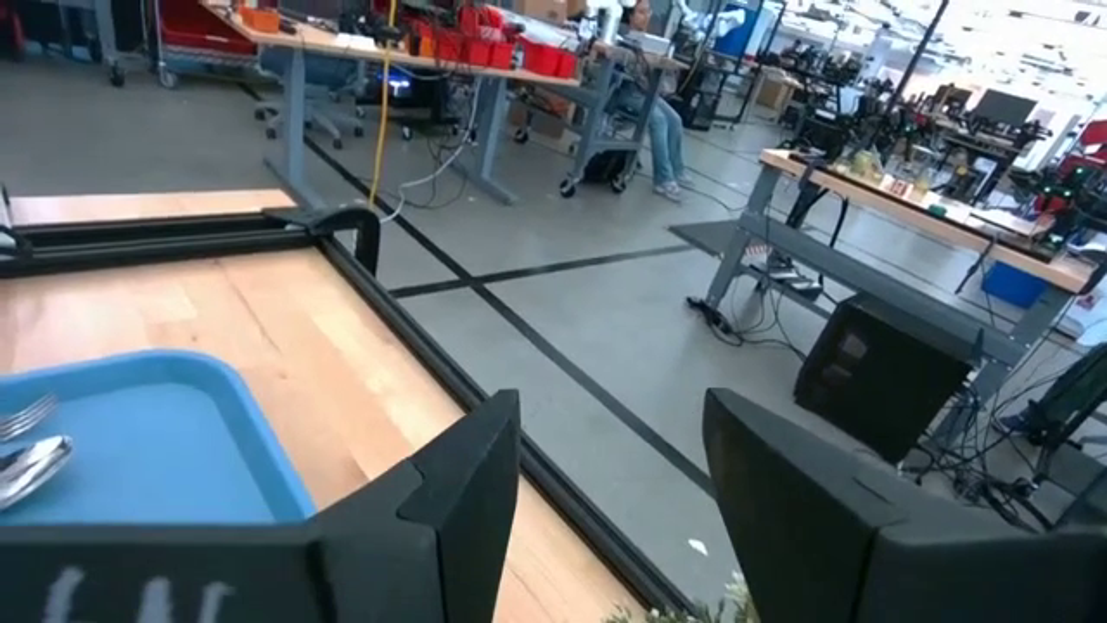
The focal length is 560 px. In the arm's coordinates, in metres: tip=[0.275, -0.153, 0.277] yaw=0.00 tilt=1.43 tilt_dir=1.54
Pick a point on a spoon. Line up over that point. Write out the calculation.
Spoon: pixel (35, 466)
Spot straight below the gripper: below the picture
Error right in the picture ~ -0.291 m
Error up in the picture ~ 0.173 m
Picture right, in the arm's axes = (cos(yaw), sin(yaw)) = (cos(0.00), sin(0.00)) = (1.000, 0.000)
Picture up, in the arm's axes = (-sin(yaw), cos(yaw)) = (0.000, 1.000)
Move = error right * picture right + error up * picture up = -0.291 * (1.000, 0.000) + 0.173 * (0.000, 1.000) = (-0.291, 0.173) m
Goal = tip + move = (0.275, -0.153) + (-0.291, 0.173) = (-0.016, 0.020) m
Length of the move = sqrt((-0.291)**2 + 0.173**2) = 0.339 m
Already lined up (within 0.02 m)? 0.339 >= 0.02, so no
